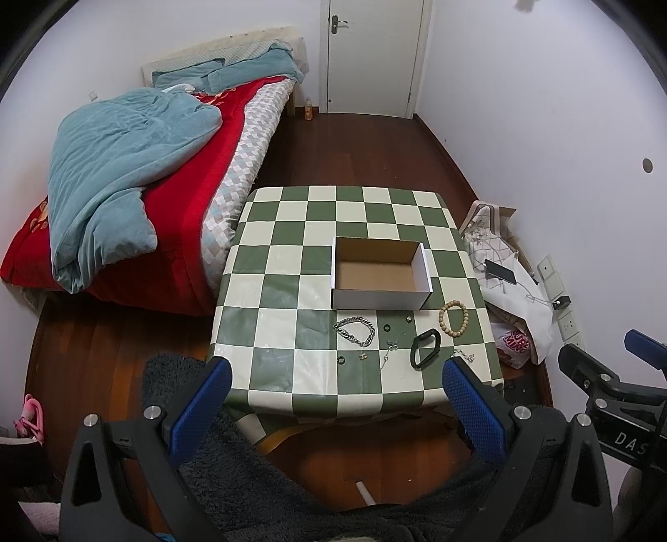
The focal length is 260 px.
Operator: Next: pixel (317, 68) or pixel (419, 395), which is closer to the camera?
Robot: pixel (419, 395)
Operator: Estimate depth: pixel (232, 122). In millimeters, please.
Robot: 879
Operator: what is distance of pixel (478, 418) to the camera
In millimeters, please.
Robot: 72
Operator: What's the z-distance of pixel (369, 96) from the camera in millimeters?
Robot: 1943
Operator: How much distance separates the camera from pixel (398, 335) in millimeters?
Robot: 461
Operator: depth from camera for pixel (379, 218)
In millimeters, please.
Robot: 629
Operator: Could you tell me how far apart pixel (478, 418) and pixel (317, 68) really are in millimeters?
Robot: 2532
